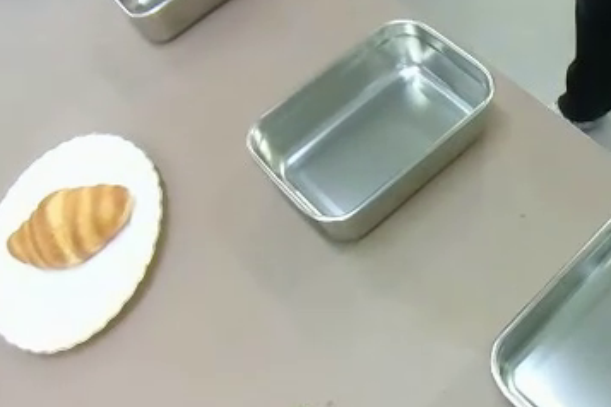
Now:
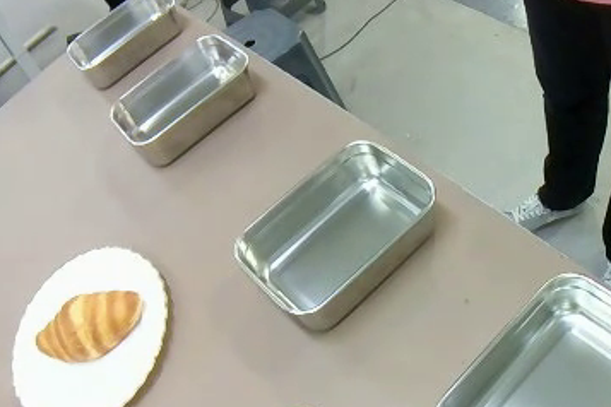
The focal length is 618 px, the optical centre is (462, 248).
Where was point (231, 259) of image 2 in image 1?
[243, 150]
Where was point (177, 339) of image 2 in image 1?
[173, 243]
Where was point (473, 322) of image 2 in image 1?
[529, 241]
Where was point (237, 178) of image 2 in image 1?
[250, 58]
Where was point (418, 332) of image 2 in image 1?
[464, 249]
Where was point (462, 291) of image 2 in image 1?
[517, 204]
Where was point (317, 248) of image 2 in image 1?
[344, 143]
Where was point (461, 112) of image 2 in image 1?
[478, 10]
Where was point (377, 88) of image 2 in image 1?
out of view
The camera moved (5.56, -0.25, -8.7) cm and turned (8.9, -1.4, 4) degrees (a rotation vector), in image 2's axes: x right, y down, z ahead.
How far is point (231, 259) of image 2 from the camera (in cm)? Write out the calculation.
Same point in image 1: (243, 150)
Lens distortion: too large to triangulate
Depth ≈ 63.0 cm
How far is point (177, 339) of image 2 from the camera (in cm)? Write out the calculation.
Same point in image 1: (173, 243)
Lens distortion: too large to triangulate
Depth ≈ 58.4 cm
